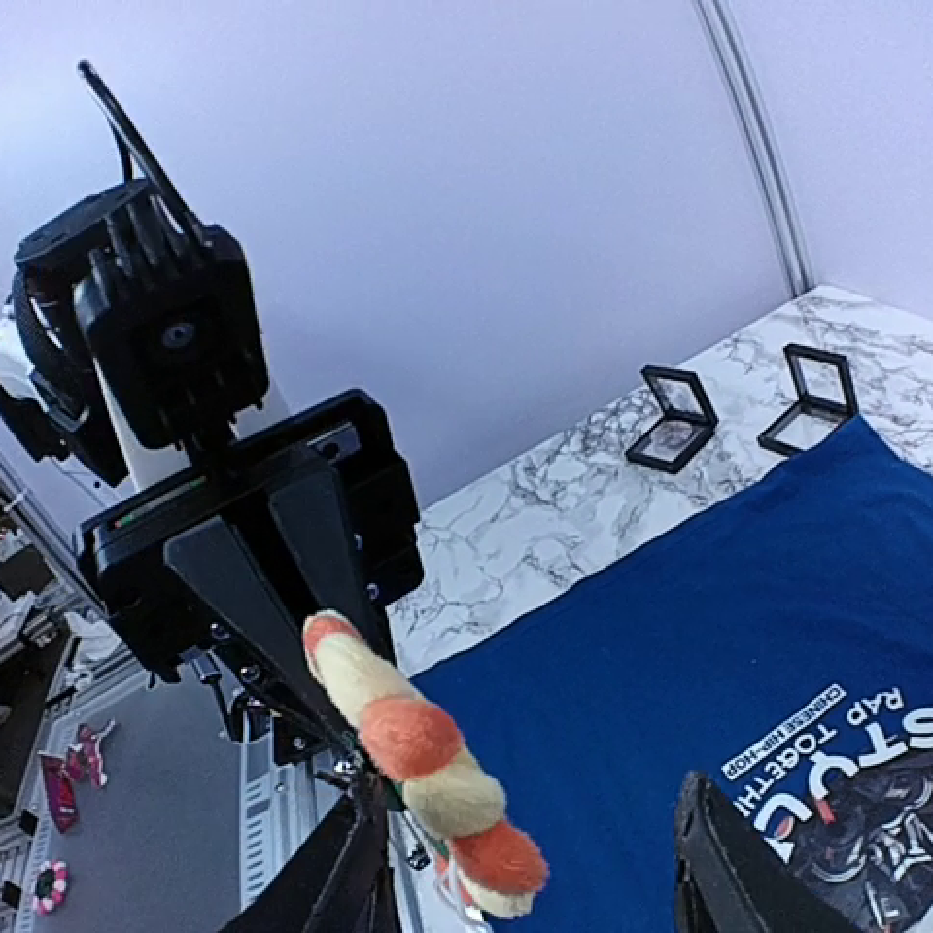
wrist-cam vertical offset from the tool axis to the plush toy at (x=413, y=739): Up 12 millimeters
the plush toy at (x=413, y=739) sideways distance from gripper: Left 17 millimeters
the plush toy at (x=413, y=739) camera depth: 91 millimeters
